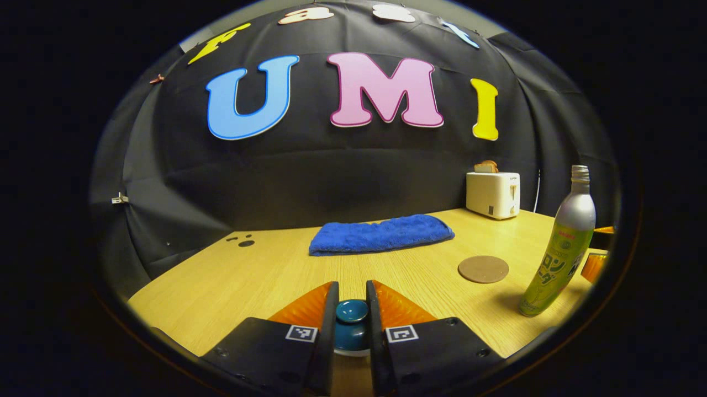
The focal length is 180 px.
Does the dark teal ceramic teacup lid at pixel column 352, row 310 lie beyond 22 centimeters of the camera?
nope

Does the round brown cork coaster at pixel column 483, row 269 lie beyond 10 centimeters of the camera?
yep

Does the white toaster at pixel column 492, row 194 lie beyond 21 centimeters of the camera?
yep

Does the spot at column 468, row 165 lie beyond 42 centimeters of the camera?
yep

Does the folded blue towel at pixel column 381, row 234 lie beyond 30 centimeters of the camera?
yep

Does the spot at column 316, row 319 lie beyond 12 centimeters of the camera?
nope

